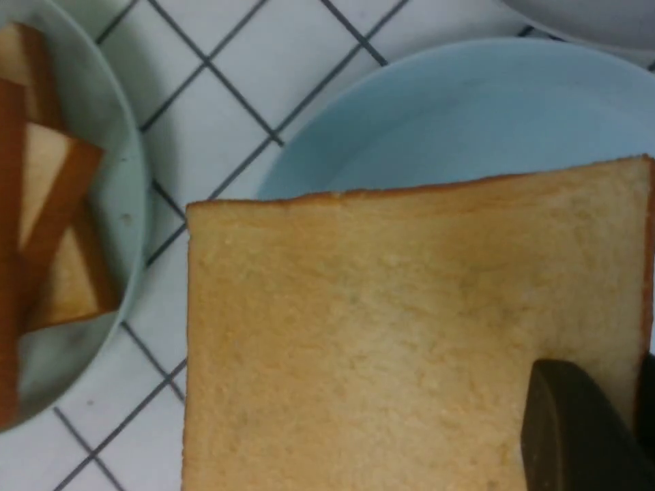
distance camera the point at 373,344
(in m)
0.113 metres
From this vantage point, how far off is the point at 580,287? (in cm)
9.7 centimetres
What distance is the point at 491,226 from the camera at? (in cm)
10.4 centimetres
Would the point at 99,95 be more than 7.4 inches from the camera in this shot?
Yes
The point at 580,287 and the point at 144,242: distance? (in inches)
7.4 inches
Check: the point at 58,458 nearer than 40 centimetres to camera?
Yes
